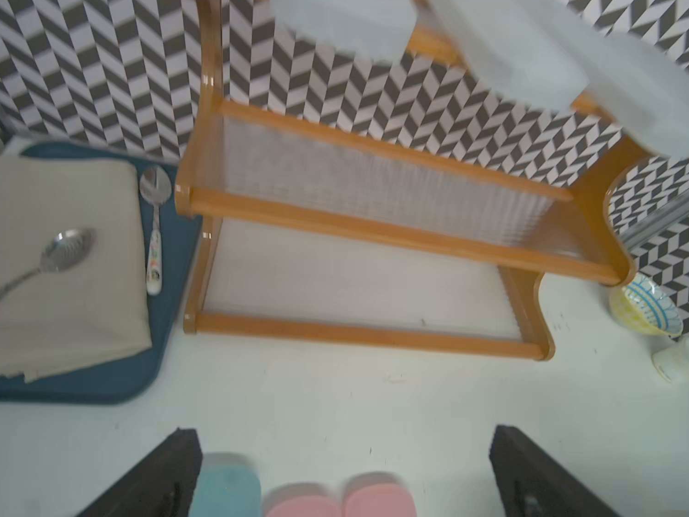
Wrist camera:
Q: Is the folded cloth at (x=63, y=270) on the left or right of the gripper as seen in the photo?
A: left
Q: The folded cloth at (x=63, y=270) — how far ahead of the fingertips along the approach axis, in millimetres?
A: 240 mm
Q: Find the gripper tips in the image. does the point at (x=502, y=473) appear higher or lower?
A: lower
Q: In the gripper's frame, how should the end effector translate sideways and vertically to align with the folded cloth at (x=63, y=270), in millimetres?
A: left by 299 mm / down by 76 mm
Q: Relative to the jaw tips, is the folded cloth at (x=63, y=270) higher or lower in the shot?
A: higher
